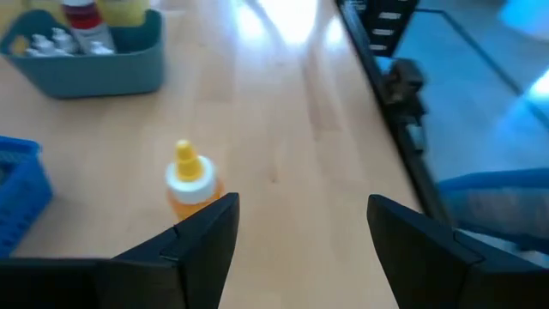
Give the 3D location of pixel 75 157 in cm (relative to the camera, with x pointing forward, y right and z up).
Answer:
(27.1, -19.9, 0.0)

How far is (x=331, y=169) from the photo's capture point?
0.294m

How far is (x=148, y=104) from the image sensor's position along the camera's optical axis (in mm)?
327

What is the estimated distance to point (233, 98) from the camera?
348mm

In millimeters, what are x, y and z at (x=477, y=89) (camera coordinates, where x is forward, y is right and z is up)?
(1923, 1401, 472)

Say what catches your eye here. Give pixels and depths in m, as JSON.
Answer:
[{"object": "yellow cap", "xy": [190, 176], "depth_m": 0.156}, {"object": "red-capped bottle", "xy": [84, 20], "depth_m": 0.295}]

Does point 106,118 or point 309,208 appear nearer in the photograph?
point 309,208

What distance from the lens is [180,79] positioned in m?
0.360

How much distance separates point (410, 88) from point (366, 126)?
6.4 centimetres

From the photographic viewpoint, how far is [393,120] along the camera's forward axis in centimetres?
34.2

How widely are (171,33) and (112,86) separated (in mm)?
163

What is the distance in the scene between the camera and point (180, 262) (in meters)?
0.058

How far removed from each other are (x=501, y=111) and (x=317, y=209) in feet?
6.959

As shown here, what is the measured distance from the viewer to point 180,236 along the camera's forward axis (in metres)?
0.069

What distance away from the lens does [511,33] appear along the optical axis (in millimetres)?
2569

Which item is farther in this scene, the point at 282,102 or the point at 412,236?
the point at 282,102

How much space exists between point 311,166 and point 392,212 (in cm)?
20.8

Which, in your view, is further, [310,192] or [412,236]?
[310,192]
